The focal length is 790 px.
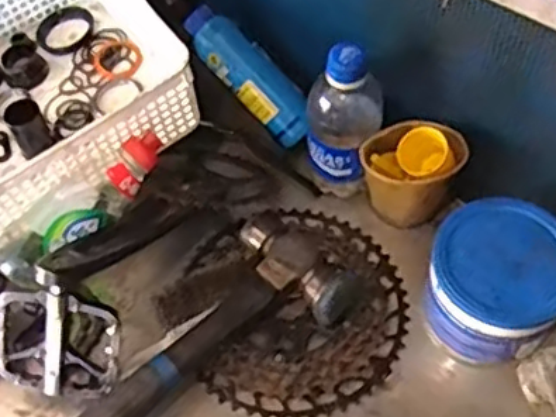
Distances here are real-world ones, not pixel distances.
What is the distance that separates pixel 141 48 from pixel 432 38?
0.941 ft

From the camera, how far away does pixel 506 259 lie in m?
0.585

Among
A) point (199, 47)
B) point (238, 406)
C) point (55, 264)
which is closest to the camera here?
point (55, 264)

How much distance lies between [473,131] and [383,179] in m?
0.082

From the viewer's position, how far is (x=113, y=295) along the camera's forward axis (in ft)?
2.252

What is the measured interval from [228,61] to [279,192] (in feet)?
0.421

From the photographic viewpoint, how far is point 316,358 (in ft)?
2.081

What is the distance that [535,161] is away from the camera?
2.074ft

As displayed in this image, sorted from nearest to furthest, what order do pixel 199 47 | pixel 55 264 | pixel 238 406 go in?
pixel 55 264
pixel 238 406
pixel 199 47

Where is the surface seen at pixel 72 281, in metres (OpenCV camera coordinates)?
(-0.152, 0.054, 0.578)

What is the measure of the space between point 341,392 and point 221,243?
0.176 m

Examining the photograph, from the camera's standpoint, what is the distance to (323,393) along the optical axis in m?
0.625

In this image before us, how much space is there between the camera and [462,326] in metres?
0.596

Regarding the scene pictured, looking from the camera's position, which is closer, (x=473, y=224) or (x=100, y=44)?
(x=473, y=224)

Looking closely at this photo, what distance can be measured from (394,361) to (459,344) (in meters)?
0.055

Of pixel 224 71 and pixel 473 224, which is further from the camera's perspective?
pixel 224 71

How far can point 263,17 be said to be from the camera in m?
0.707

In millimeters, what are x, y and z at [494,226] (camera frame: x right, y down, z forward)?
(160, 13, 595)

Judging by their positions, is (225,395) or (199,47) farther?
(199,47)

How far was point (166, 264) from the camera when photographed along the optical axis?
27.78 inches

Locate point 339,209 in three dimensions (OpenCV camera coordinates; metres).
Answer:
(0.056, 0.001, 0.727)

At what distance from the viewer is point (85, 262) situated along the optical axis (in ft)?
1.909

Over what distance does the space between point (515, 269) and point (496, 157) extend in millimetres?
113
